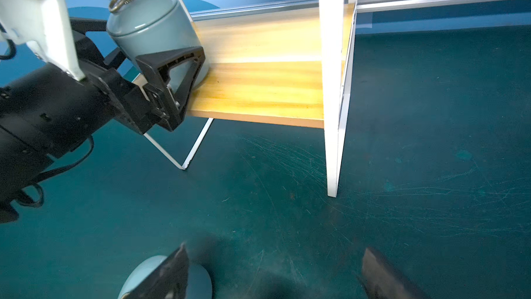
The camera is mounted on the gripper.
> Homework: given the wrist camera view, must the robot's hand move up or down to point directly at the grey-blue tea canister?
up
> Is the grey-blue tea canister sitting left or right of the fingertips?
left
> How much reach is still needed along the approach axis to get level with the grey-blue tea canister? Answer in meters.
0.155
